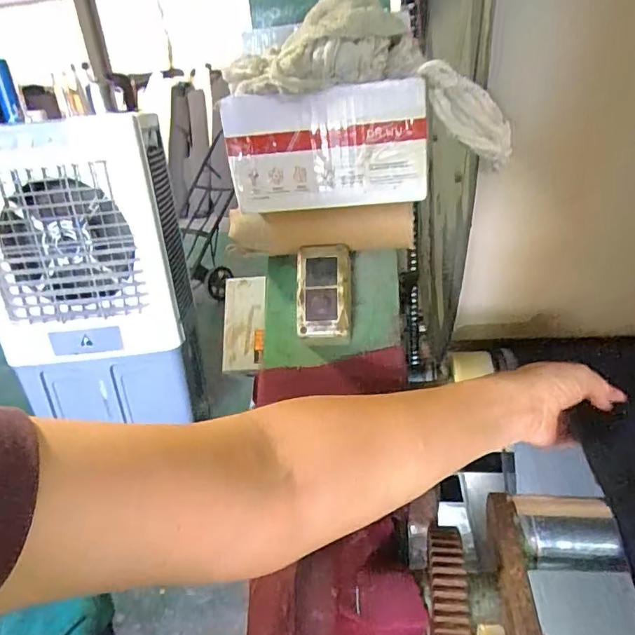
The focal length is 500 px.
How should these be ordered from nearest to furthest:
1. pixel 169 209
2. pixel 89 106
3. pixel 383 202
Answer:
pixel 383 202
pixel 89 106
pixel 169 209

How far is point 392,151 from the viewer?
361 millimetres

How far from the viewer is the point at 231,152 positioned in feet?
1.231

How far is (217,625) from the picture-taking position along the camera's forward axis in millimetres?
1610

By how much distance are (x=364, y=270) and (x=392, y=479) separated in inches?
7.78

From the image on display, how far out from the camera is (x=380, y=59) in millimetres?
337

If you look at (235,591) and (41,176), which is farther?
(41,176)

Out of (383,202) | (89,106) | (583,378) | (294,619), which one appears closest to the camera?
(294,619)

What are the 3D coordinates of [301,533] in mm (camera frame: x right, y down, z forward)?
(-9, 119, 275)

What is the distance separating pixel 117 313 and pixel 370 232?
1.962 m

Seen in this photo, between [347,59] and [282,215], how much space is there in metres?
0.121

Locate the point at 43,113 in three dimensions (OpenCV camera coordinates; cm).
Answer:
(-117.7, -87.3, 213.9)

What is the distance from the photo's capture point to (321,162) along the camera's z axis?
36.9cm

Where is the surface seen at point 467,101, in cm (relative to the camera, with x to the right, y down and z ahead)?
(10.7, -15.4, 35.6)

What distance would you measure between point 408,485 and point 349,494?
0.048 metres

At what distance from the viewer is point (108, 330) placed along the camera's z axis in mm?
2176

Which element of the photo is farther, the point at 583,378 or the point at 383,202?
the point at 583,378

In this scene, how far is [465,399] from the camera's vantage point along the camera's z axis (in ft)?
1.231

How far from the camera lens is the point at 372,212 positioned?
391mm

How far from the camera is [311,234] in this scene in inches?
16.65

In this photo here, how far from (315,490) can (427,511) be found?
0.324 feet

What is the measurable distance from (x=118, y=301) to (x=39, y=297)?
1.074 feet

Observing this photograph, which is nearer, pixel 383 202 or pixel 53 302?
pixel 383 202
